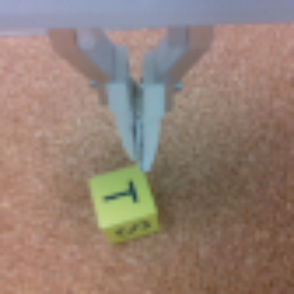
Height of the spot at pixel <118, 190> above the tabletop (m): 0.034
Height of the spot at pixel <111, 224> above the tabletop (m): 0.032
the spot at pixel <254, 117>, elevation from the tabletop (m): 0.000
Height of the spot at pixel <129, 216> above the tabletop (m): 0.033
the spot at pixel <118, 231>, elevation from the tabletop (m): 0.019
